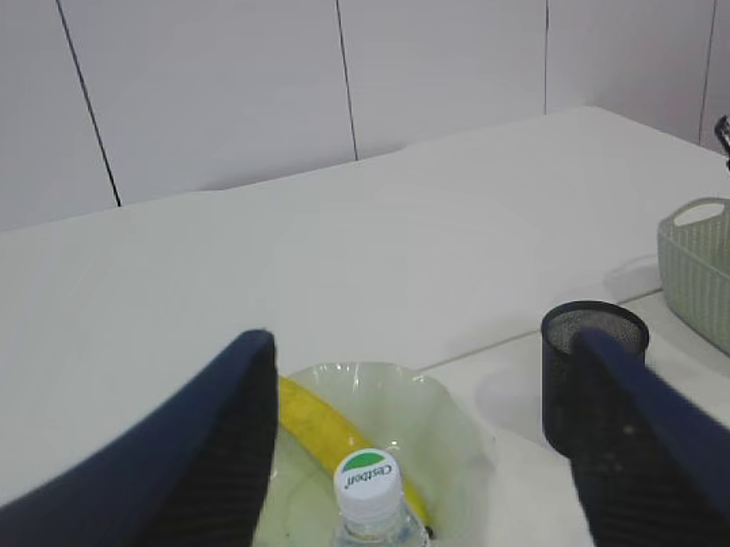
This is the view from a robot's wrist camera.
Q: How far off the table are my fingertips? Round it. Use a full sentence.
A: The tool tip's height over the table is 35 cm.
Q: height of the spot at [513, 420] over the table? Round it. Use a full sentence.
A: Measured up from the table, the spot at [513, 420] is at 0 cm.
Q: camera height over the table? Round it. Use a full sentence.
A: The lens's height over the table is 44 cm.
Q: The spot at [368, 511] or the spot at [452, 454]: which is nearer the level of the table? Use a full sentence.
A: The one that's lower is the spot at [452, 454].
